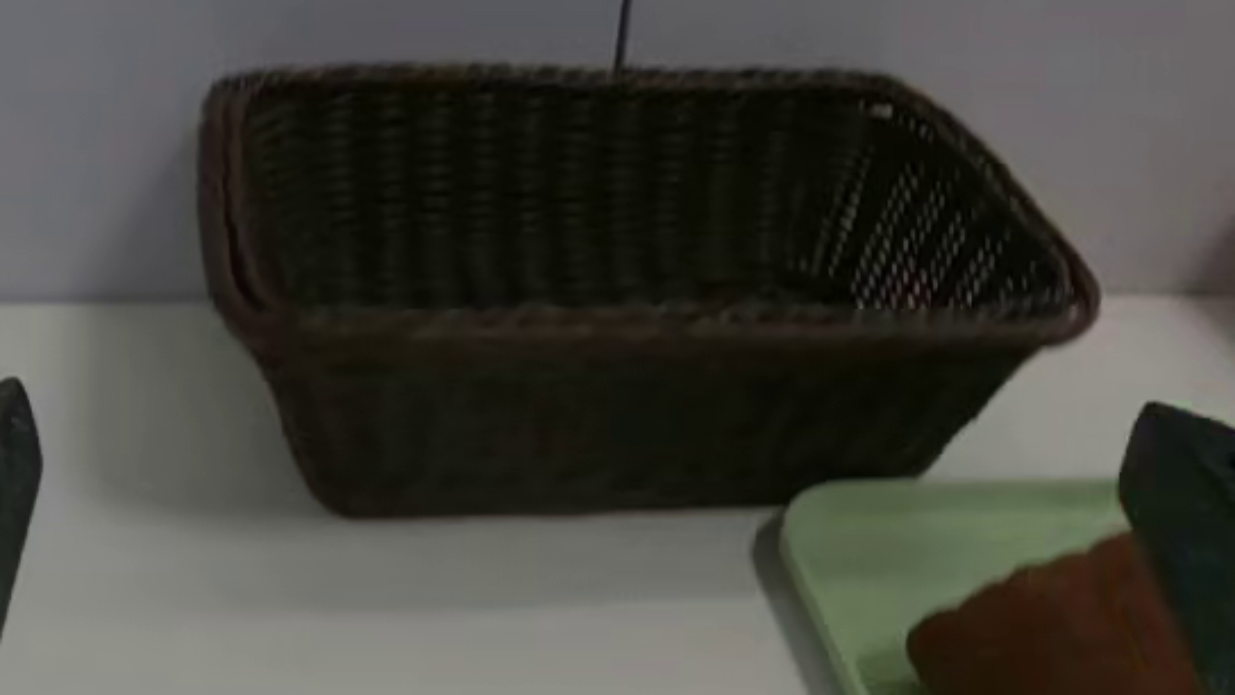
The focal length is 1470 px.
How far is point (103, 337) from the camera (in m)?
0.611
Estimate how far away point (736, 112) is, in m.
0.603
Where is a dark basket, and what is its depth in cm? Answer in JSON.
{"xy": [834, 275], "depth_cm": 63.2}
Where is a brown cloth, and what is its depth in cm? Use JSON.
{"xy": [1056, 662], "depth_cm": 40.0}
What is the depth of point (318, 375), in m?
0.447
